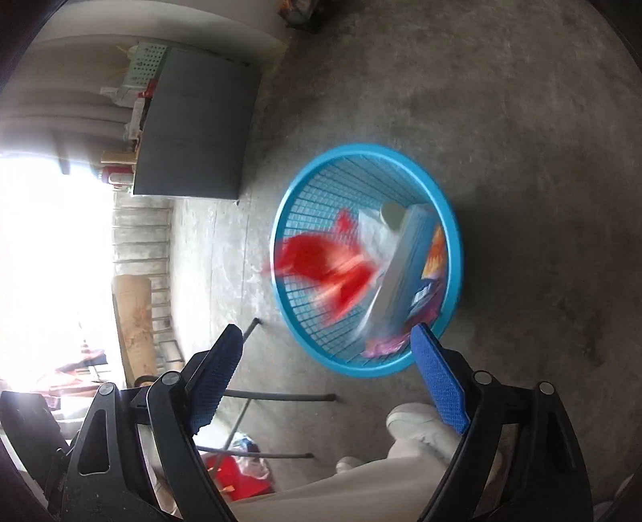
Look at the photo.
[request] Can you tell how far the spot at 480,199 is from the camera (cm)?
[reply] 31.4
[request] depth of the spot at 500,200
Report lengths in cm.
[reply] 29.0
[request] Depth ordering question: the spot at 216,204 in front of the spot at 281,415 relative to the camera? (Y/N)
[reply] N
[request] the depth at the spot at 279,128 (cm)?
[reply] 68.0
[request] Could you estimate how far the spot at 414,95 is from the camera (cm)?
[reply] 37.2
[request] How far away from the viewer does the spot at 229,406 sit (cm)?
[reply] 102.0
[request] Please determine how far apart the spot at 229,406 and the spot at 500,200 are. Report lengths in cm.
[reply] 131.8
